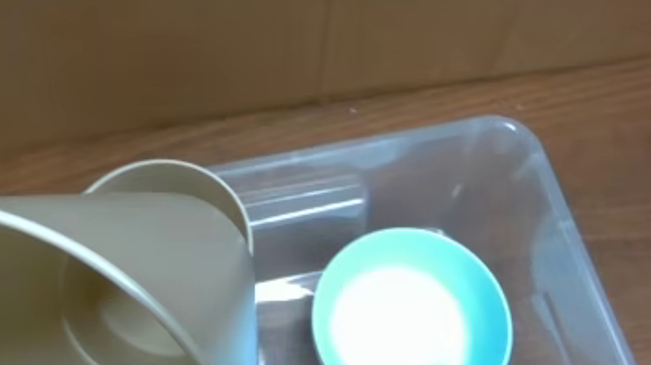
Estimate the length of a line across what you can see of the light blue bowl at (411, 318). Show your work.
True span ≈ 12.0 cm
Edge pixels: (312, 325), (510, 325)
Span in pixels = 510 − 312 = 198 px
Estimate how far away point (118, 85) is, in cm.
44.5
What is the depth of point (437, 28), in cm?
43.8
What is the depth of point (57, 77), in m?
0.425
